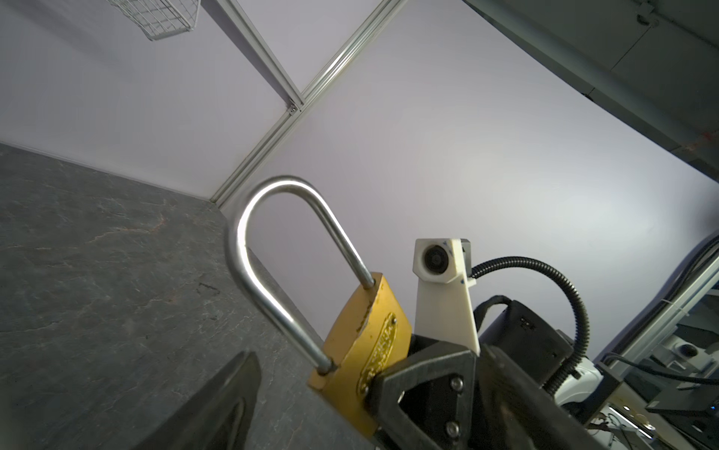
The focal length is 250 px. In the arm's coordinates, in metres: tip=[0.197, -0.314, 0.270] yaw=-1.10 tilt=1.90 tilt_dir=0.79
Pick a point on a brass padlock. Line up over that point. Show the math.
Brass padlock: at (370, 333)
Going straight down, the gripper lands at: (343, 389)
Offset right in the picture ≈ 0.000 m
Offset up in the picture ≈ 0.018 m
Picture right, in the arm's axes = (cos(yaw), sin(yaw)) = (cos(-1.10), sin(-1.10)) = (0.454, -0.891)
Picture up, in the arm's axes = (-sin(yaw), cos(yaw)) = (0.891, 0.454)
Move = offset right × picture right + offset up × picture up = 0.000 × (0.454, -0.891) + 0.018 × (0.891, 0.454) = (0.016, 0.008) m
Target = tip + move = (0.197, -0.314) + (0.016, 0.008) = (0.213, -0.306) m
Distance to move = √(0.016² + 0.008²) = 0.018 m
Already lined up (within 0.02 m)? 0.018 < 0.02, so yes
